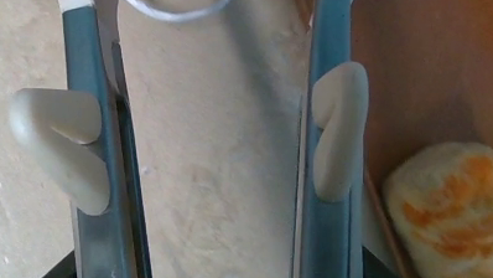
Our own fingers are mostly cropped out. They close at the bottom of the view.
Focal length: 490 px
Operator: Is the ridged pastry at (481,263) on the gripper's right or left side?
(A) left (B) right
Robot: (B) right
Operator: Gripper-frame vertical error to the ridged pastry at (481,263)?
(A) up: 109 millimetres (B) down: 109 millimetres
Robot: (B) down: 109 millimetres
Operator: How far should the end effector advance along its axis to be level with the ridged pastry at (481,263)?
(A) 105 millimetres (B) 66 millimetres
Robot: (A) 105 millimetres
